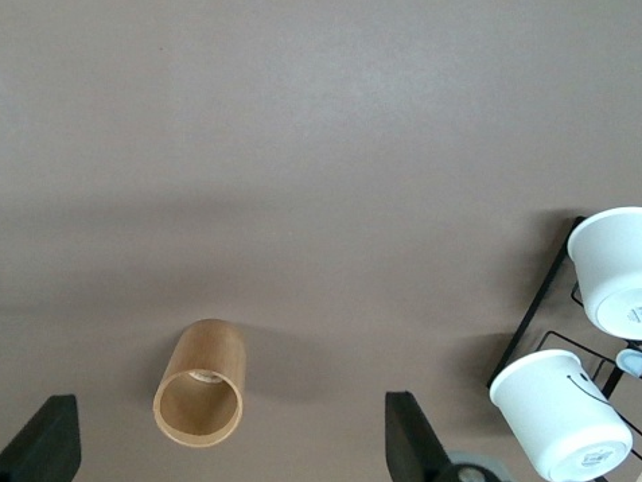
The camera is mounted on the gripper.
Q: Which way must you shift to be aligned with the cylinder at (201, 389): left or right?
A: left
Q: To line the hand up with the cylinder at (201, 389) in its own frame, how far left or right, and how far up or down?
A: left 59 millimeters, then down 181 millimeters
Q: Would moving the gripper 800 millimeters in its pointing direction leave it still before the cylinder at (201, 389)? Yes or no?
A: no
